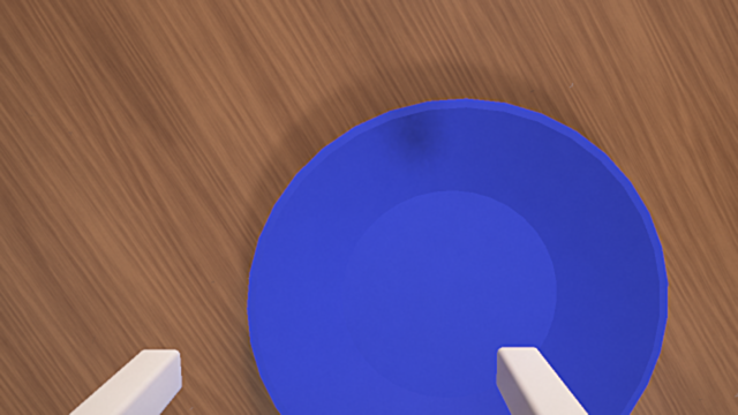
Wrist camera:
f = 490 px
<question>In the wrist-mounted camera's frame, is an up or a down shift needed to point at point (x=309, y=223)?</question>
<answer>up</answer>
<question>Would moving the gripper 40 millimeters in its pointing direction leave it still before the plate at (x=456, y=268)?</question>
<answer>yep</answer>
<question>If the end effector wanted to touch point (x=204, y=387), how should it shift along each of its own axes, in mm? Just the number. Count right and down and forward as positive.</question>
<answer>(-65, +50, +86)</answer>
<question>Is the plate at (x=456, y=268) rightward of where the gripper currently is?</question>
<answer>yep</answer>
